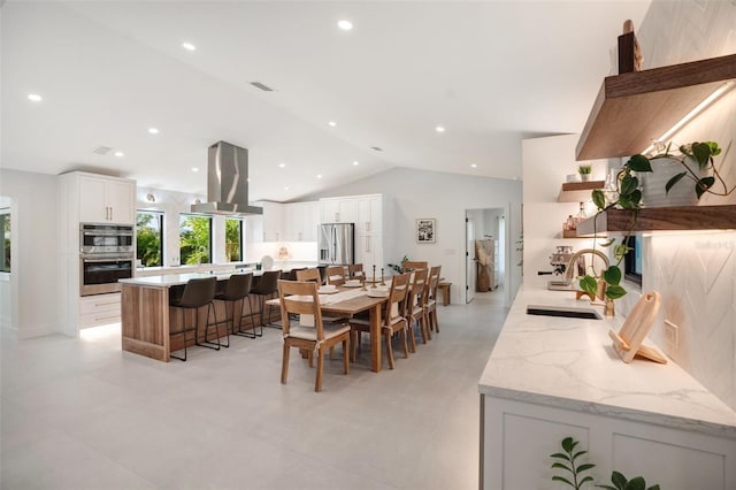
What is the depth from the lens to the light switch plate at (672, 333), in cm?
125.4
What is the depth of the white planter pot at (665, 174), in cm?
98.8
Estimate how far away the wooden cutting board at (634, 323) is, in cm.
124.2
